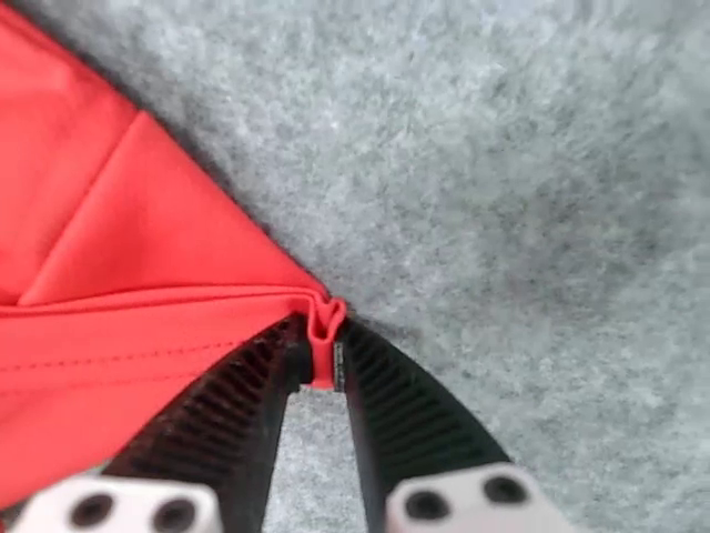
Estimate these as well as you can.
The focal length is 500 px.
Prompt: From the camera, how far is the point at x=323, y=242?
Response: About 110 millimetres

Prompt: From the camera, how far is the point at x=95, y=455?
Response: About 136 millimetres

Prompt: From the camera, how far is the point at x=476, y=82?
Response: About 91 millimetres

